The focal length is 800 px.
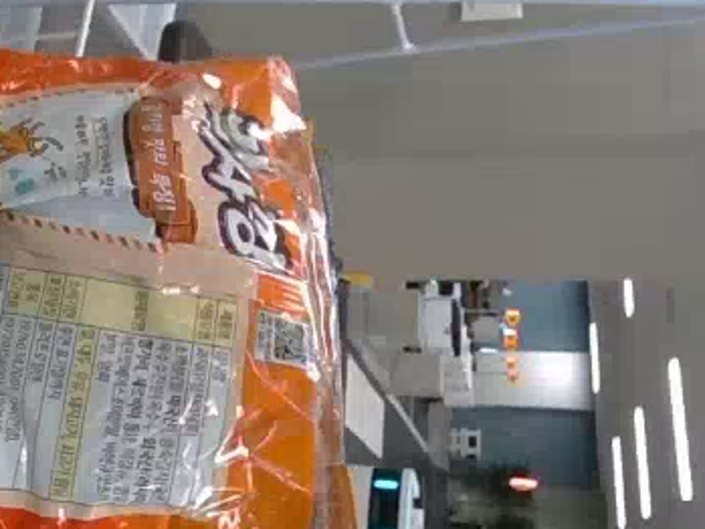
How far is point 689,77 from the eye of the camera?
1.528 metres

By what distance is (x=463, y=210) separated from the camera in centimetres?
186.3

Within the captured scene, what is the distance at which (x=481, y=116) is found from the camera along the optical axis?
5.260 ft

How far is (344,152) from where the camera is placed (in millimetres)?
1661

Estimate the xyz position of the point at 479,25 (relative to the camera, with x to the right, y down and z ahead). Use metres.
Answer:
(0.258, -0.494, 1.650)

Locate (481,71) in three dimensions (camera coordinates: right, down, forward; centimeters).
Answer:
(25.5, -38.9, 161.6)

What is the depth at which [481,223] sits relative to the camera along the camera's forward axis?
1.919 meters

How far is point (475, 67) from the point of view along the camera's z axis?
162.1cm

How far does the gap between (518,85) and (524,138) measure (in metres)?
0.109

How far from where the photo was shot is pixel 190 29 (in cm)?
120.6

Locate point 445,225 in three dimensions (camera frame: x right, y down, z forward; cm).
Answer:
(21.5, -9.7, 194.2)

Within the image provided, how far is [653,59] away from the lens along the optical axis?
5.081 feet

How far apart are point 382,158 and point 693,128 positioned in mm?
568

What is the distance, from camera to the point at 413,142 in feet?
5.348
